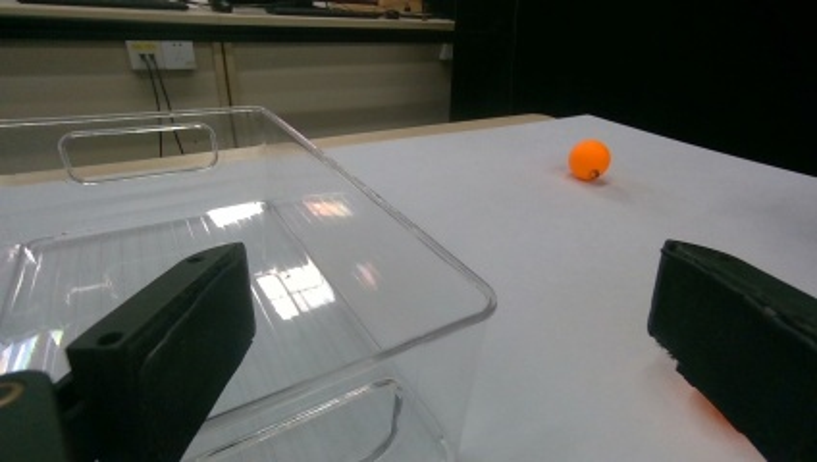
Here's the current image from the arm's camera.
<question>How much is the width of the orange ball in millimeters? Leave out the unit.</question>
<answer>40</answer>
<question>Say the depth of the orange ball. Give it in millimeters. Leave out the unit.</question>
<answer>415</answer>
